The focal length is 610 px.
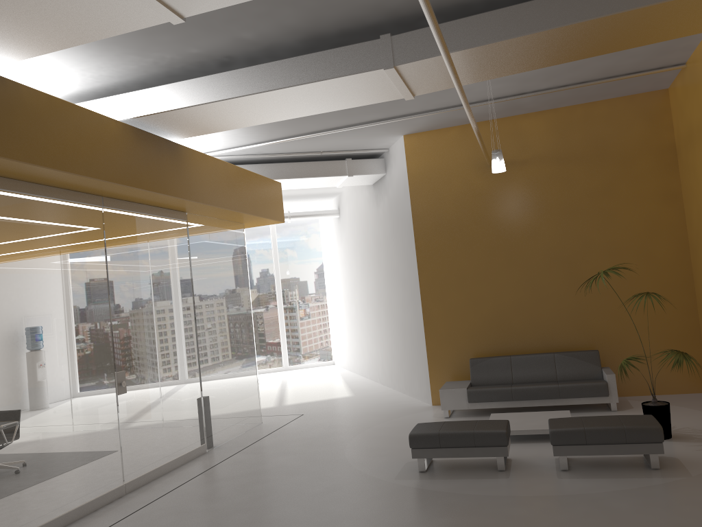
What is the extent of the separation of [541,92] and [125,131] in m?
5.54

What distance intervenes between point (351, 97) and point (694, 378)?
21.3ft

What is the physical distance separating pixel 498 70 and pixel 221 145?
4.96 meters

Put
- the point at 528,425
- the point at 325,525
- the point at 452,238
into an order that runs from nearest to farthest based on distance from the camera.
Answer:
1. the point at 325,525
2. the point at 528,425
3. the point at 452,238

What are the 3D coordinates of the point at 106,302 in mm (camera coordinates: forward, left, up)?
(6675, 2683, -433)

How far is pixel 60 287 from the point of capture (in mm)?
6059

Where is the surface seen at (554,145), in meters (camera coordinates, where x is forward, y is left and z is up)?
(9.48, -3.18, 1.84)

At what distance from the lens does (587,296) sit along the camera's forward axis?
30.5 feet

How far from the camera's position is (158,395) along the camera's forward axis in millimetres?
7365

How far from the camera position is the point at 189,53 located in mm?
6156

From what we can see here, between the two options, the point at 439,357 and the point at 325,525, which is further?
the point at 439,357

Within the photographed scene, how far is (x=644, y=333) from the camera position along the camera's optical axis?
9.05 m

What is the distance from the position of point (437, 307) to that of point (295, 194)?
5.98 meters

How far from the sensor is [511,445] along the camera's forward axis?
7.02 m

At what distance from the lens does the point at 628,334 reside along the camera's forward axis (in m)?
9.11

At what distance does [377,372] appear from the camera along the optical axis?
43.1 feet

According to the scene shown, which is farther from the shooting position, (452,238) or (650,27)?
(452,238)

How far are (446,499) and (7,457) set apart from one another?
3.85 m

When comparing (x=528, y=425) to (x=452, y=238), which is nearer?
(x=528, y=425)

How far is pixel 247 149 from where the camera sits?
1012 cm

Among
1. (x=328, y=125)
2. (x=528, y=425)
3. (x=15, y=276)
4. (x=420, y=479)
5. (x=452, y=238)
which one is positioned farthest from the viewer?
(x=452, y=238)

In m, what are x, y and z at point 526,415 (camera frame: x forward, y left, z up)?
(7.83, -2.25, -1.95)

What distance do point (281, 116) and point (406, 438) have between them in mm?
4331
